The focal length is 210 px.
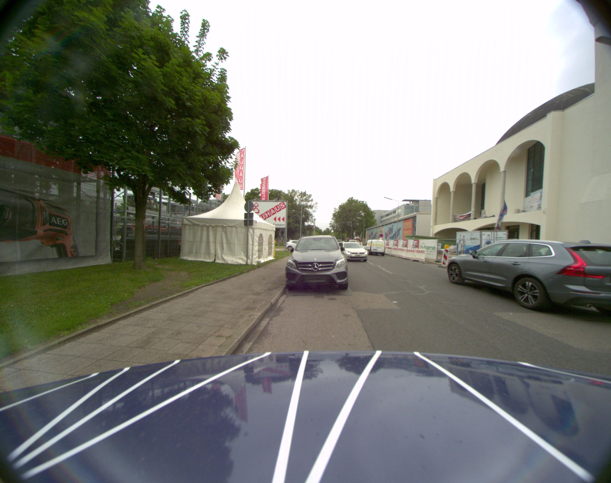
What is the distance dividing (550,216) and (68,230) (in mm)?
28056

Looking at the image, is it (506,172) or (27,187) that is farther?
(506,172)

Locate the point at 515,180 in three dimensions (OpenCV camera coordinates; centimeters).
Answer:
(2090, -639, 2150)

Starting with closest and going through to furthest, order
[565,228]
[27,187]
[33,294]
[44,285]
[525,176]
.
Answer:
[33,294] < [44,285] < [27,187] < [565,228] < [525,176]

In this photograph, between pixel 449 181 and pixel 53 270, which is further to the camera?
pixel 449 181

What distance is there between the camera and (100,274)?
7141mm

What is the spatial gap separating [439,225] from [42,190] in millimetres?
38108

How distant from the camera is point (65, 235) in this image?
720 centimetres

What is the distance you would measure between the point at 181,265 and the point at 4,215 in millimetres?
5198

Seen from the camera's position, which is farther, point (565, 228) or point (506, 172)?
point (506, 172)

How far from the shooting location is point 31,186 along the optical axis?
6.29 meters

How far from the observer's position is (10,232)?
19.5 feet

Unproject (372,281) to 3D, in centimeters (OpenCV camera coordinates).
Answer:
(259, 150, 848)

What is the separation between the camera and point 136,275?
7.14m

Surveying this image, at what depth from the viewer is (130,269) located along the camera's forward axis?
765 centimetres

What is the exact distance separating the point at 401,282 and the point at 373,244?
15497mm

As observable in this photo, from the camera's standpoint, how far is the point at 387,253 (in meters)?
27.3

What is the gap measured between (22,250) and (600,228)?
27.0 m

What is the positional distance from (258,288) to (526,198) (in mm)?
26873

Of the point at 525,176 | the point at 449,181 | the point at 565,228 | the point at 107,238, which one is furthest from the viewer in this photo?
the point at 449,181

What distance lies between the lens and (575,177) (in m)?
15.1

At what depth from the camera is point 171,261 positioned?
1116cm

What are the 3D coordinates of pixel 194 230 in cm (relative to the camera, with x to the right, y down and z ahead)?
(-596, -72, 1136)
